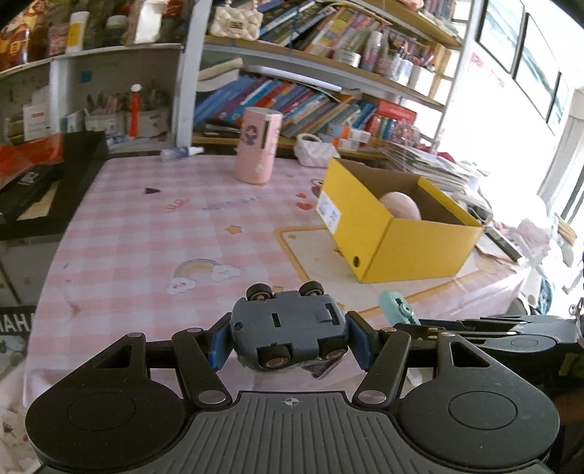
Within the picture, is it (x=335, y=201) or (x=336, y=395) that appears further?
(x=335, y=201)

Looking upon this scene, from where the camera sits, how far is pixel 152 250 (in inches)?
13.91

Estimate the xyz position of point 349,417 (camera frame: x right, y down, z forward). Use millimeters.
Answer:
(13, 37, 53)

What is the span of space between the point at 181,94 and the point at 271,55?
12.35 inches

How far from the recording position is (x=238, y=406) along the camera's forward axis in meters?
0.06

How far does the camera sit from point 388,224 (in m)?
0.34

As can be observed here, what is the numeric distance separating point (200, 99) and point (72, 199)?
1.527 ft

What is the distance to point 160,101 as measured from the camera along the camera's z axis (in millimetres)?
699

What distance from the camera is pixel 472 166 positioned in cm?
147.7

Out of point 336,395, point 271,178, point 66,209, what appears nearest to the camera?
point 336,395

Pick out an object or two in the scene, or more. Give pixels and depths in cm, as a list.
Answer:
- pink checked table (146, 233): 37.8 cm
- pink round plush (400, 204): 38.8 cm
- open yellow cardboard box (412, 252): 38.3 cm
- grey toy car (288, 326): 11.6 cm
- small bottle (181, 152): 61.3 cm
- pink cylindrical container (258, 146): 53.3 cm

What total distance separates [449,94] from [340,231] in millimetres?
874

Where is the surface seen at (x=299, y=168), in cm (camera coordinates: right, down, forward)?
(1.7, -22.9, 73.1)

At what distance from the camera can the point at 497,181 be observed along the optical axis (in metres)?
1.49

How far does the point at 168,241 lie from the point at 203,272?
8.5 cm

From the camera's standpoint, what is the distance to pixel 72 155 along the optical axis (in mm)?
442

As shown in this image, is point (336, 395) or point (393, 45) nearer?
point (336, 395)

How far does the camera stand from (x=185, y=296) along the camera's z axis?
1.003ft
